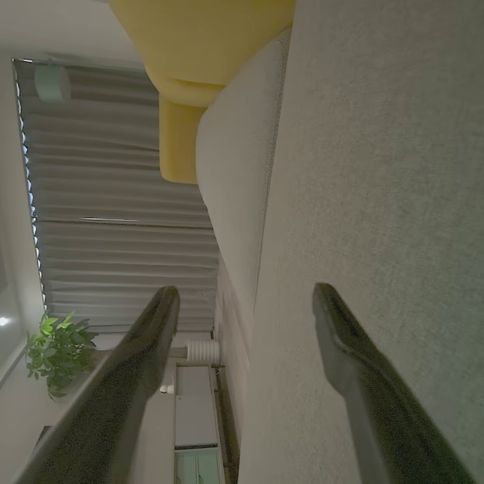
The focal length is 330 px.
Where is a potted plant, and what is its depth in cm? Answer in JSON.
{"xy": [60, 347], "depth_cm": 321.4}
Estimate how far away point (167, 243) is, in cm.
387.8
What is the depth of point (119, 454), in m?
0.063
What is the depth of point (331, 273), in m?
0.214
